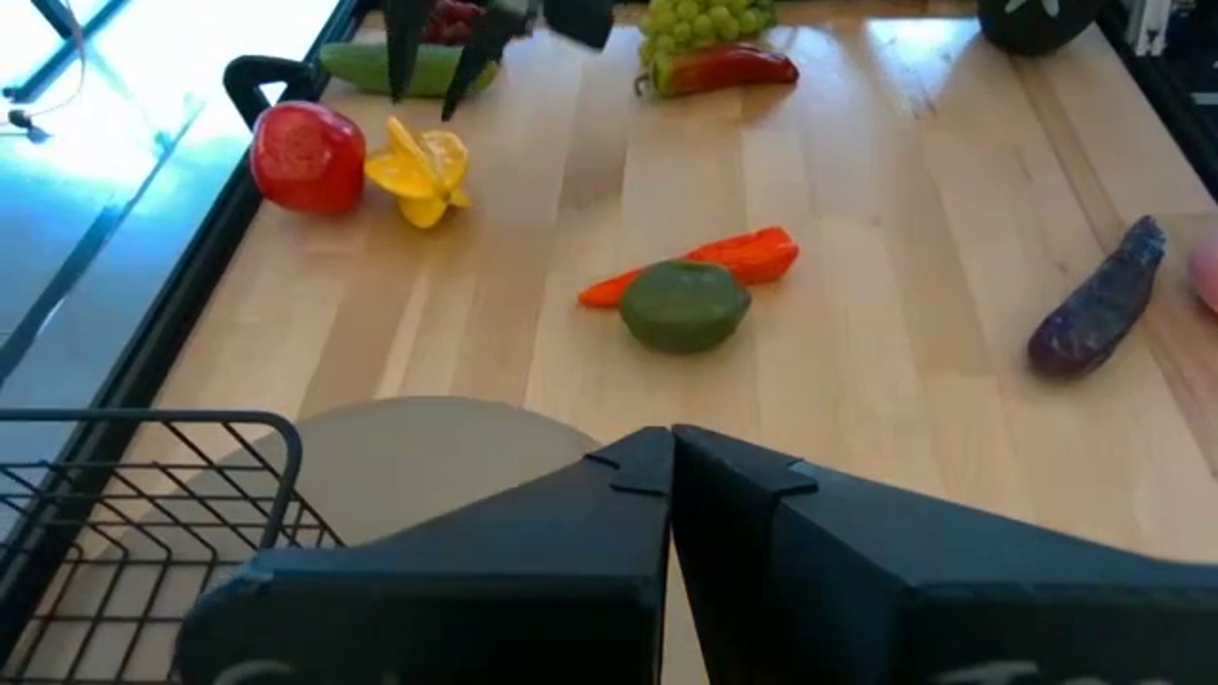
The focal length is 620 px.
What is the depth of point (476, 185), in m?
0.494
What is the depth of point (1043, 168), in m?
0.466
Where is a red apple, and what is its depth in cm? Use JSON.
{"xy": [307, 153], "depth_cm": 44.9}
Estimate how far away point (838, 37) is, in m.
0.586
